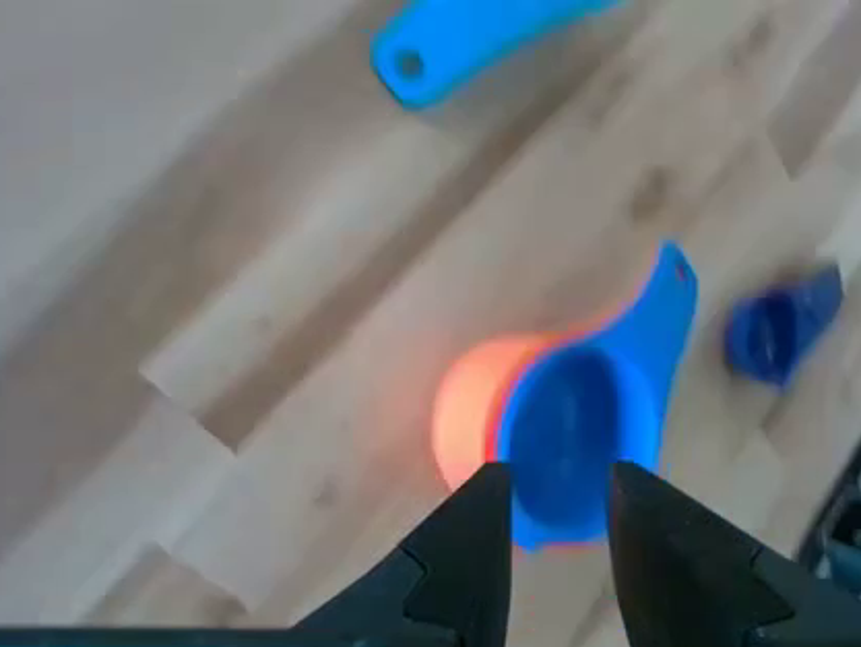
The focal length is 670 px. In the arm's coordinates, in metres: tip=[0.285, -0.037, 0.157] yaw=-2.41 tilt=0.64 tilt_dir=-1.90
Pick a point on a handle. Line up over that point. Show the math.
Handle: at (449, 38)
Spot straight below the gripper: (288, 408)
Offset right in the picture ≈ 0.059 m
Offset up in the picture ≈ 0.143 m
Picture right, in the arm's axes = (cos(yaw), sin(yaw)) = (cos(-2.41), sin(-2.41)) = (-0.744, -0.668)
Picture up, in the arm's axes = (-sin(yaw), cos(yaw)) = (0.668, -0.744)
Move = offset right × picture right + offset up × picture up = 0.059 × (-0.744, -0.668) + 0.143 × (0.668, -0.744) = (0.052, -0.146) m
Goal = tip + move = (0.285, -0.037) + (0.052, -0.146) = (0.337, -0.183) m
Distance to move = √(0.052² + (-0.146)²) = 0.155 m
Lined up to begin with (within 0.02 m)? 0.155 ≥ 0.02, so no
